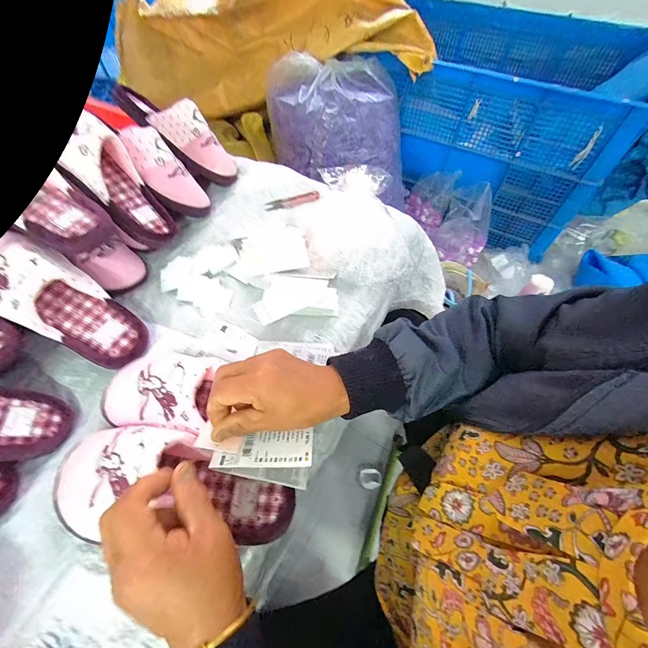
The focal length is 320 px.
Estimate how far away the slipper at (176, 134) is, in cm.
57.5
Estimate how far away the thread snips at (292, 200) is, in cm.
60.1
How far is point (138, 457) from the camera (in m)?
0.279
